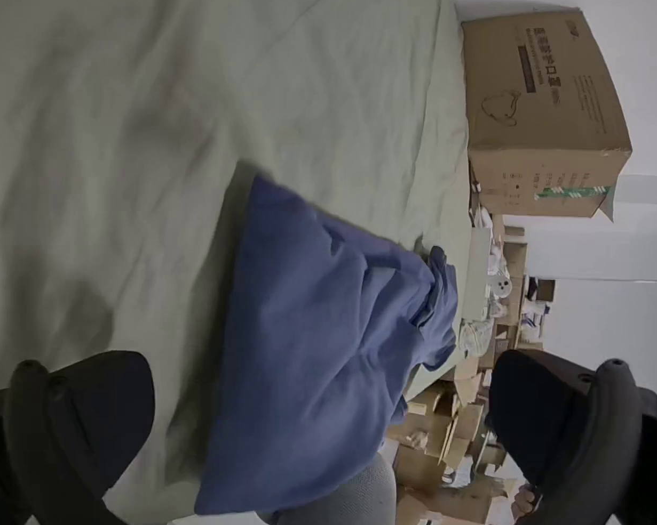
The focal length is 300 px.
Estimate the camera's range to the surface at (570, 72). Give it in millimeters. 582 millimeters.
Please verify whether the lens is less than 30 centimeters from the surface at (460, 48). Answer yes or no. No.
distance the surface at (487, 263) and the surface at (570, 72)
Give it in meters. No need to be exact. 0.64 meters.
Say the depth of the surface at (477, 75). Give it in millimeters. 740 millimeters.
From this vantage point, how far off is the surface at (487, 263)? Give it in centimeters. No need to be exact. 82 centimeters.
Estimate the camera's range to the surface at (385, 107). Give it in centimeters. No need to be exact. 24 centimeters.
